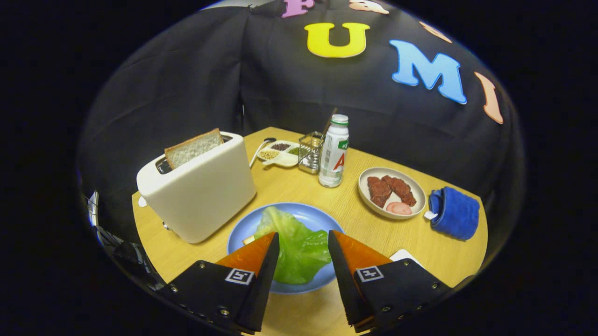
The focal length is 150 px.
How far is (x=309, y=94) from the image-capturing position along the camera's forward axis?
1.943 feet

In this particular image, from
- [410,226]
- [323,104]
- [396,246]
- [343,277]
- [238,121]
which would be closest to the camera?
[343,277]

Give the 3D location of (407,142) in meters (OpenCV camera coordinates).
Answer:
(0.432, -0.134, 0.503)

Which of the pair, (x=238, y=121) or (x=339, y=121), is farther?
(x=238, y=121)

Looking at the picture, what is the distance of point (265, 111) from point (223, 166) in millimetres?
664

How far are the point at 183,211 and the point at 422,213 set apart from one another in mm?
509

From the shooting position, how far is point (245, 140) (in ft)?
2.105

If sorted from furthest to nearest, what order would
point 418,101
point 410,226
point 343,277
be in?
point 418,101 → point 410,226 → point 343,277

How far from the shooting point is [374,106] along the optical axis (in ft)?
1.632

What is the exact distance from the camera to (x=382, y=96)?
0.459m

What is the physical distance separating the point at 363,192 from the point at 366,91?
1.518 feet

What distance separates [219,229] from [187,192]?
0.136m

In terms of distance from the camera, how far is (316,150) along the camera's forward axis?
1.338 feet

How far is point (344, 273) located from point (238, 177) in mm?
242

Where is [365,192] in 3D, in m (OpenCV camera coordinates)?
(0.159, 0.063, 0.358)

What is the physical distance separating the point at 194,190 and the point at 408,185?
0.497 m

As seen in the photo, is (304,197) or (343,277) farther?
(304,197)

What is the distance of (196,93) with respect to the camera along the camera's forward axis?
530 mm

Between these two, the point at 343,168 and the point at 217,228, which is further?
the point at 343,168

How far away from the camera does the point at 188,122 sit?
58.5 cm

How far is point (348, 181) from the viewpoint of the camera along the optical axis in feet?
1.356

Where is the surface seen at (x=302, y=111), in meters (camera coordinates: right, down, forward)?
(-0.006, -0.322, 0.662)

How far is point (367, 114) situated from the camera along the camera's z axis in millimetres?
533
